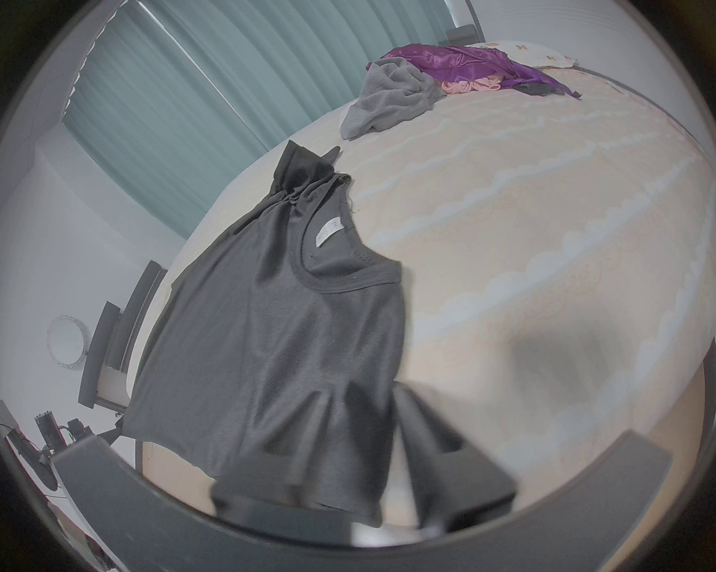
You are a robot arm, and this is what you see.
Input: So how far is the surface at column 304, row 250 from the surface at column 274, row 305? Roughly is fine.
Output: Roughly 6 cm.
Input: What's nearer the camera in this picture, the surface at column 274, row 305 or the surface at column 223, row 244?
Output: The surface at column 274, row 305.
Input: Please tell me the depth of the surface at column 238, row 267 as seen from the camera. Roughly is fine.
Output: Roughly 24 cm.
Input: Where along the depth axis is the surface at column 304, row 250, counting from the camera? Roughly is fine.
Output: Roughly 19 cm.
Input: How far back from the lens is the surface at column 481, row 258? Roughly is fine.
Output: Roughly 10 cm.
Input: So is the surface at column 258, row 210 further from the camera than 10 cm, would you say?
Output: Yes.
